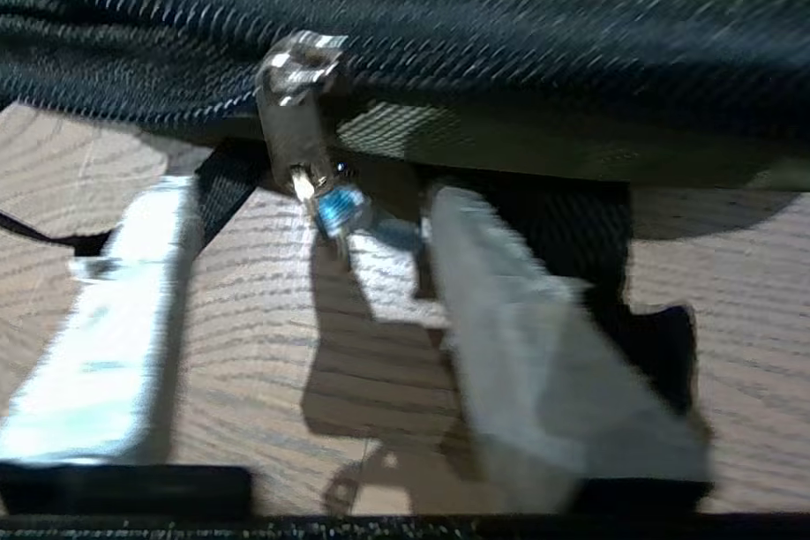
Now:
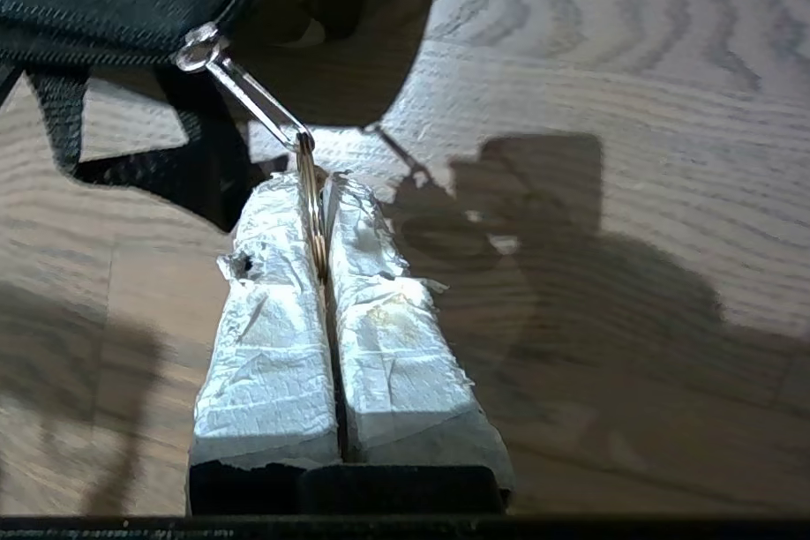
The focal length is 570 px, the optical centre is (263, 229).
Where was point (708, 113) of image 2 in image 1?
out of view
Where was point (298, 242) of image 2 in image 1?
moved
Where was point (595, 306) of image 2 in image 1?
out of view
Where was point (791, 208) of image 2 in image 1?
out of view
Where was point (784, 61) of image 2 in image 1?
out of view
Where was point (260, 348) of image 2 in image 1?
moved
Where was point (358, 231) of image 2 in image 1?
moved
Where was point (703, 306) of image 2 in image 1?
out of view
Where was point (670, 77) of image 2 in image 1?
out of view
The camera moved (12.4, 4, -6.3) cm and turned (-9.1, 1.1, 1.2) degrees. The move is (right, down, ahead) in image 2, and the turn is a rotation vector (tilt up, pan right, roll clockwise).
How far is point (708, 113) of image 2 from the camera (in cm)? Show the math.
Match in image 1: out of view, so can't triangulate
Depth by eye: about 23.6 cm
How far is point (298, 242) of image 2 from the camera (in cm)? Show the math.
Match in image 1: it moved, so can't triangulate
Depth by eye: about 9.5 cm
